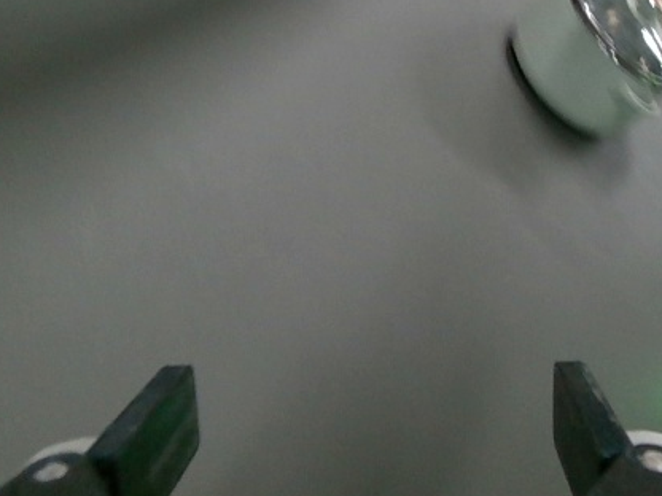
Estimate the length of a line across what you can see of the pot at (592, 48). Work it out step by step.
Real size ≈ 21.4 cm
Opposite edges: (546, 103), (659, 2)
Size in pixels = √((659 − 546)² + (103 − 2)²) = 152 px
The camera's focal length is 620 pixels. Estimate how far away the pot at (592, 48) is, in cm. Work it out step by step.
Depth = focal length × real size / size in pixels = 620 × 21.4 / 152 = 87.3 cm
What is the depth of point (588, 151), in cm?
93.8
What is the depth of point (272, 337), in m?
0.485
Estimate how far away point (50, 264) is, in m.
0.418
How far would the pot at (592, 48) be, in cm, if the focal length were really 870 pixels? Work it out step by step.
Depth = focal length × real size / size in pixels = 870 × 21.4 / 152 = 122.5 cm
